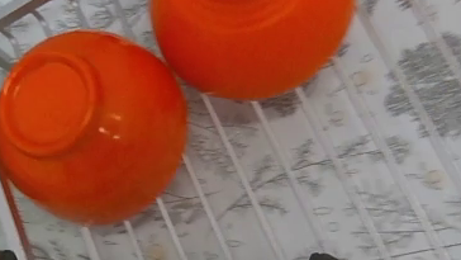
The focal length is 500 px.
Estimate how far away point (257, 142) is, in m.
0.311
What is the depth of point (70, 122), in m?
0.232
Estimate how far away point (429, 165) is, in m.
0.281
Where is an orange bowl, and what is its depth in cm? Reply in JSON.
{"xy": [90, 119], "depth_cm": 23.0}
